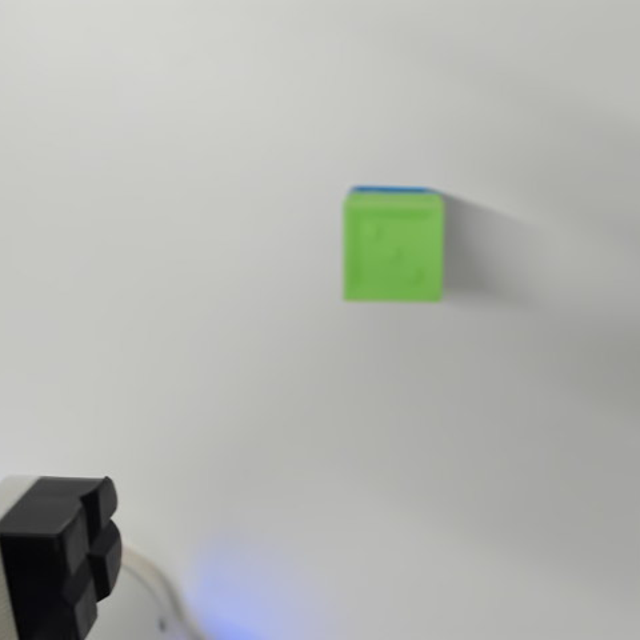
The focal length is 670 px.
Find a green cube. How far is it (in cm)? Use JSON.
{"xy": [394, 226], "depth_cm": 35.8}
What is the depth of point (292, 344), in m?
0.481
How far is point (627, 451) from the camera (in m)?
0.505
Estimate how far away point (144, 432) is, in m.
0.499
